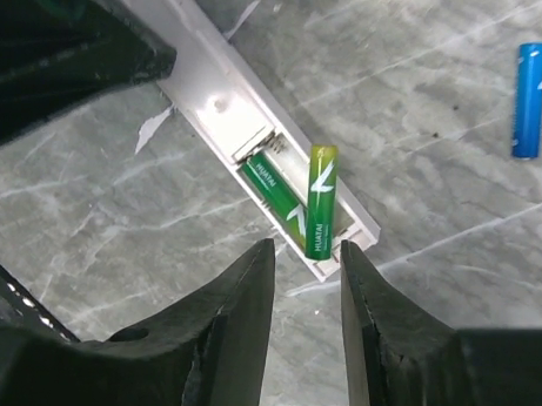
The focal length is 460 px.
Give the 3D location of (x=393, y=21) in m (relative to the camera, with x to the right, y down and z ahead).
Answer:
(0.048, -0.072, 0.178)

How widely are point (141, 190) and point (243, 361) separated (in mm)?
143

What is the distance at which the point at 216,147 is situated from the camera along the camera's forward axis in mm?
186

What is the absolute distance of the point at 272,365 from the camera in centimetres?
22.8

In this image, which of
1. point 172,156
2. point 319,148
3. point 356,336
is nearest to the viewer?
point 356,336

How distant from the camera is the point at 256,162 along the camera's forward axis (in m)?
0.182

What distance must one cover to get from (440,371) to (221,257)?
0.194 metres

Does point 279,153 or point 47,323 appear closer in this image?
point 279,153

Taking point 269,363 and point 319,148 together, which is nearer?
point 319,148

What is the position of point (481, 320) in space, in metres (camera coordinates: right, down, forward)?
(0.092, 0.052, 0.195)

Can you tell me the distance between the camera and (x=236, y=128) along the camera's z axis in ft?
0.594

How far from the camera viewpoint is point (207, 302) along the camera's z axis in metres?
0.095

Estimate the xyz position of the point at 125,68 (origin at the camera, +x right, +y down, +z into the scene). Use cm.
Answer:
(-4.8, -4.5, 15.9)

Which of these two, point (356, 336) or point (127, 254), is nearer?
point (356, 336)

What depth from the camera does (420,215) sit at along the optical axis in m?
0.192

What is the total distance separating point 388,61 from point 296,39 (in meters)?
0.039

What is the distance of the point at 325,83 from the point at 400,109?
1.30 inches

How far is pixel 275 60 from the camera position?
7.63 inches

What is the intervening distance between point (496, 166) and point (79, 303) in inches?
8.39

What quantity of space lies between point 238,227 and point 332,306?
0.186ft

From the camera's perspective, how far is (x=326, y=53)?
0.187 meters

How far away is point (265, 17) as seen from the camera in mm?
191

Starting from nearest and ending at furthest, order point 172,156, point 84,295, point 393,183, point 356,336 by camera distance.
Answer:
1. point 356,336
2. point 393,183
3. point 172,156
4. point 84,295
